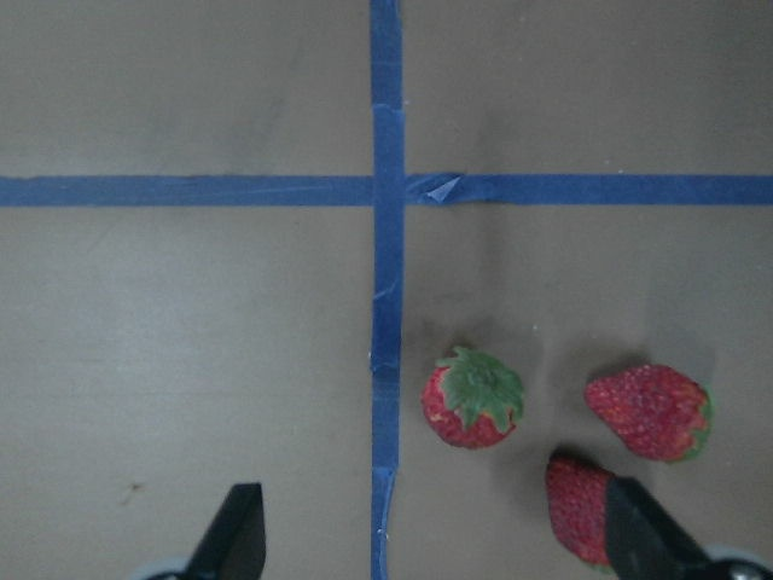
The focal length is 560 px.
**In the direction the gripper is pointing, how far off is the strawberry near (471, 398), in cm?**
1.7

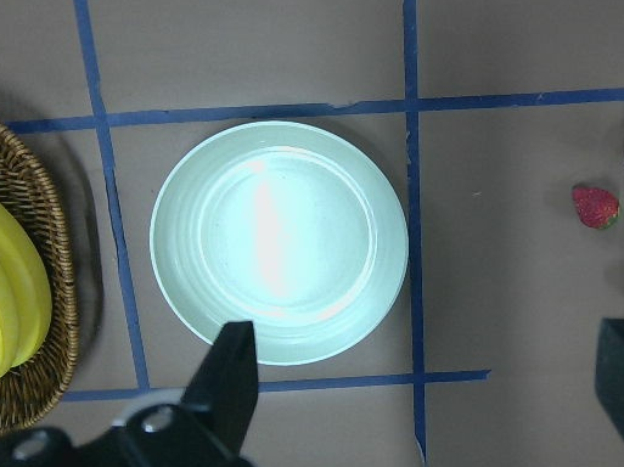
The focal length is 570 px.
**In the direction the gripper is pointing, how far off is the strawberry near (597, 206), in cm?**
28.2

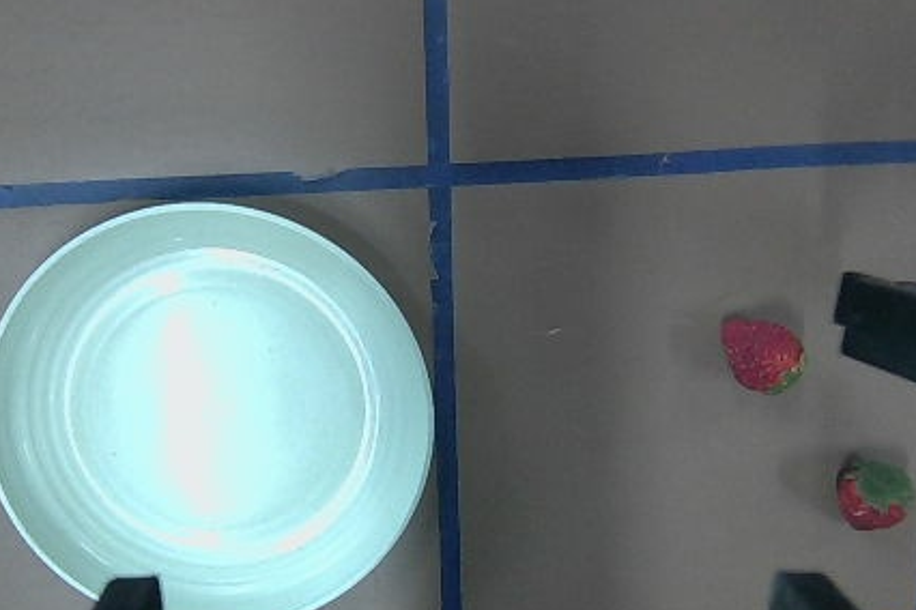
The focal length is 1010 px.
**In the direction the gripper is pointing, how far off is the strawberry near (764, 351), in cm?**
29.0

